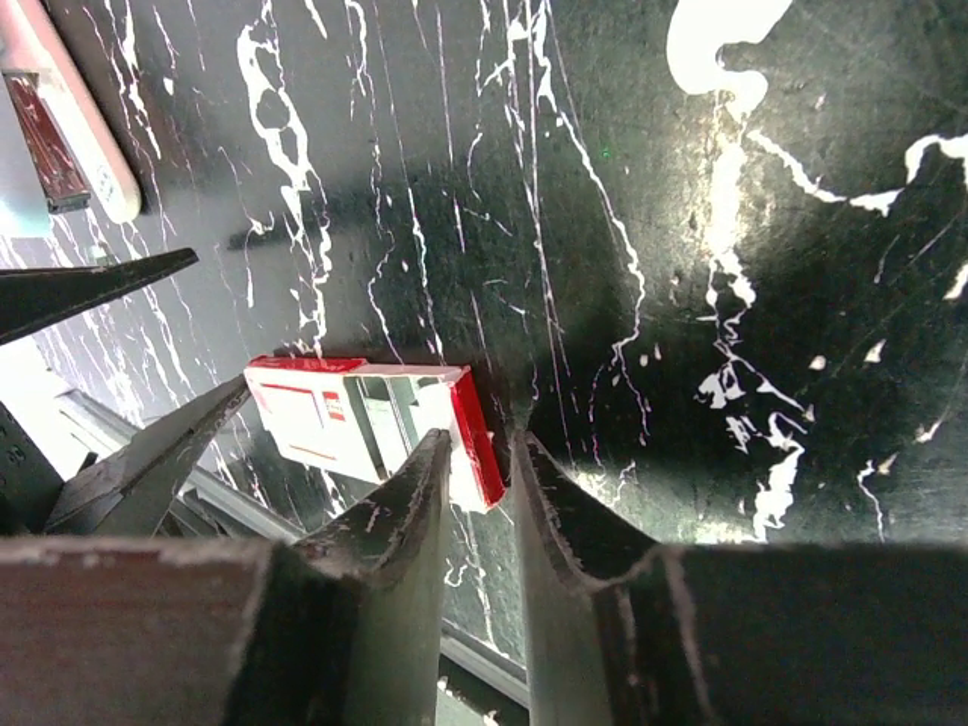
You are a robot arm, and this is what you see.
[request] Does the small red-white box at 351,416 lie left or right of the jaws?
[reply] left
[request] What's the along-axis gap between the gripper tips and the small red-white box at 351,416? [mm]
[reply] 26mm
